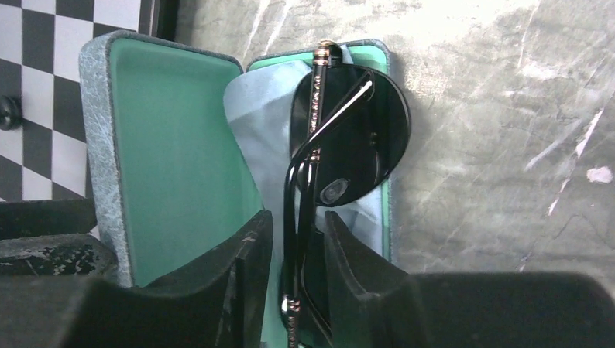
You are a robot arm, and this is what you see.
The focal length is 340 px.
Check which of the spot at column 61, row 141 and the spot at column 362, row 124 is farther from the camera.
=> the spot at column 61, row 141
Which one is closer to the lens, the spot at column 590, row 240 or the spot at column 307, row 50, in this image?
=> the spot at column 590, row 240
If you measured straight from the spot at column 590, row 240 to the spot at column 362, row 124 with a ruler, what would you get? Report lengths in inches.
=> 3.7 inches
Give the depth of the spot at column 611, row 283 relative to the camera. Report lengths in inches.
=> 4.8 inches
